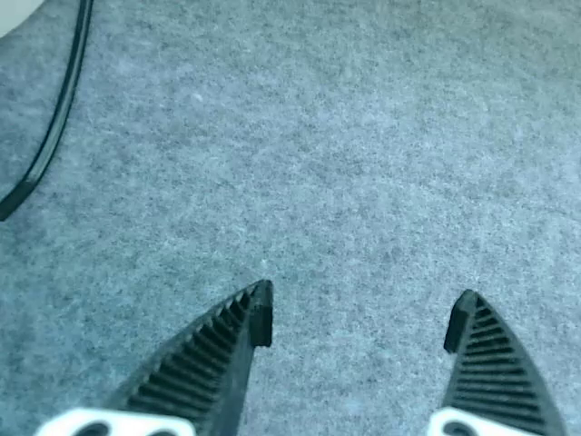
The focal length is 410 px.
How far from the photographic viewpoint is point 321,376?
0.155 meters

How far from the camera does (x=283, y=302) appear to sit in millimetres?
162

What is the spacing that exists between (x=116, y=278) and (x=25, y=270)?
3.0 cm

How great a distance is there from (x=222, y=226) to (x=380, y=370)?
3.34 inches

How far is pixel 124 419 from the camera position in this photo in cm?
7.5

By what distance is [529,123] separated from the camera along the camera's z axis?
0.232m

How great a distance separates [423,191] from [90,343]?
153 millimetres

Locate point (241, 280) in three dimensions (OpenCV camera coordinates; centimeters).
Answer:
(-2.4, 2.4, 16.1)

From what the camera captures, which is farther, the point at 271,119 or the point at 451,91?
the point at 451,91

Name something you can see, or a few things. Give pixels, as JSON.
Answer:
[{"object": "black cable", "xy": [54, 119]}]

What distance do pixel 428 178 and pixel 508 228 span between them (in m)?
0.046

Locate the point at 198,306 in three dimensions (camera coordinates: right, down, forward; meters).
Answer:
(-0.038, 0.033, 0.154)

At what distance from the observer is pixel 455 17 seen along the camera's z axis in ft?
0.829

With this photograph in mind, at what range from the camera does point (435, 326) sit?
0.566 ft

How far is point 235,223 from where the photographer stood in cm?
16.9

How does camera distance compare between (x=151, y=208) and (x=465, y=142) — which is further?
(x=465, y=142)

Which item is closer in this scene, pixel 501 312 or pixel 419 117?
pixel 501 312

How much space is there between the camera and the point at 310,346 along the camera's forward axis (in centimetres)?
15.8
